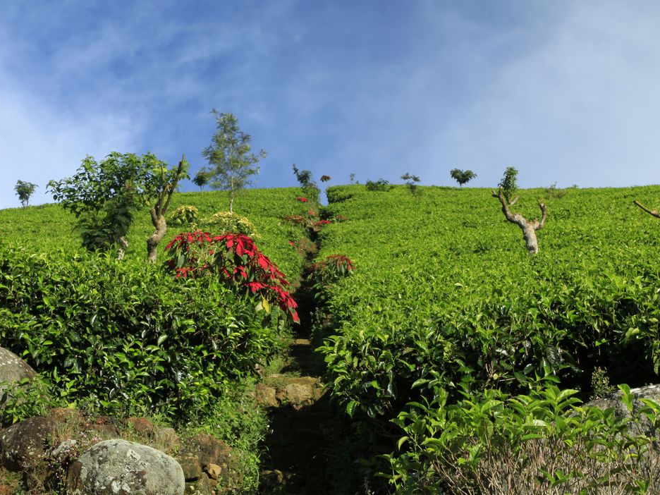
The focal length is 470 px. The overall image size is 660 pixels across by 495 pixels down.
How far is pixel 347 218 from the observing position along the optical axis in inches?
1267

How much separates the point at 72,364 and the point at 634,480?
21.5 feet

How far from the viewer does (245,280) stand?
8.78 m

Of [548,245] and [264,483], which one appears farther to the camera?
[548,245]

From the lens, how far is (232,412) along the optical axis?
7865mm

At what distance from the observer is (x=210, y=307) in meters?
7.66

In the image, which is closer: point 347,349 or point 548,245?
point 347,349

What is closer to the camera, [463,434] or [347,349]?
[463,434]

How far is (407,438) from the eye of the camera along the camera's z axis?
180 inches

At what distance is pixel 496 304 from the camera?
6354 millimetres

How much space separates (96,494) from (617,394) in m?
5.41

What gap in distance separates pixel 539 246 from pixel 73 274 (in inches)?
549

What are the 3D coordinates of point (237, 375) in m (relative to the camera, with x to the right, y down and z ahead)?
(-1.58, 2.19, 8.09)

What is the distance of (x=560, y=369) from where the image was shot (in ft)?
19.3

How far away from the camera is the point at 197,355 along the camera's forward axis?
747cm

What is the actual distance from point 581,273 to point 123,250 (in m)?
9.77

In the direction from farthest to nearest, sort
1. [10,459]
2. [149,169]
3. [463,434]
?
1. [149,169]
2. [10,459]
3. [463,434]

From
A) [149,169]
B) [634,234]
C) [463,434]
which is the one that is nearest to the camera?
[463,434]

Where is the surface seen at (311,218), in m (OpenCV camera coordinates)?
(-1.32, -2.06, 33.33)

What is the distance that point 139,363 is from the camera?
6935 millimetres

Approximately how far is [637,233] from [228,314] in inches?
539

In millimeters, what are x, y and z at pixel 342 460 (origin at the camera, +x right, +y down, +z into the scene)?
(177, 3071, 6844)

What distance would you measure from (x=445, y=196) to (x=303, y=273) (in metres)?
22.3
